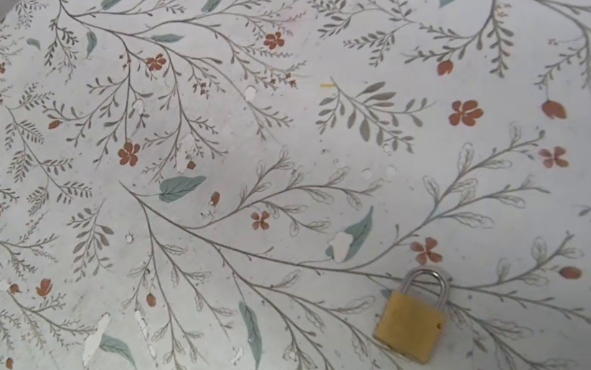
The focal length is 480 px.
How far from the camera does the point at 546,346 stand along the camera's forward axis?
0.251 meters

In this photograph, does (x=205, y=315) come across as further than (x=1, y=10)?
No

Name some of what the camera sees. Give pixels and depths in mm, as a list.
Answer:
- small brass padlock (408, 322): 250 mm

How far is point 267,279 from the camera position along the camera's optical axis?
277 millimetres

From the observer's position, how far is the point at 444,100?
311 millimetres

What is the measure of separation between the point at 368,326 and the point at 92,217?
0.607 ft

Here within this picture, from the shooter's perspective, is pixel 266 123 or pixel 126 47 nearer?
pixel 266 123

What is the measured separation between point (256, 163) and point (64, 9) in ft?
0.818

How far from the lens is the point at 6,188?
330 millimetres

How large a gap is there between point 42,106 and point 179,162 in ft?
0.469

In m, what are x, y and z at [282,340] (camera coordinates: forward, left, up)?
(0.262, 0.009, -0.077)

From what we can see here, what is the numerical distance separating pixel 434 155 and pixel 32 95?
0.305 metres

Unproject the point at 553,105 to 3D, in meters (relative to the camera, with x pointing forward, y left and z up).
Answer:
(0.300, -0.127, 0.038)

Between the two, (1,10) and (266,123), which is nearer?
(266,123)

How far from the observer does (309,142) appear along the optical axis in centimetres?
31.1

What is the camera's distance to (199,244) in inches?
11.44

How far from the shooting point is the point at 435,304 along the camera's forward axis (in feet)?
0.862

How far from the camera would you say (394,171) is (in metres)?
0.296
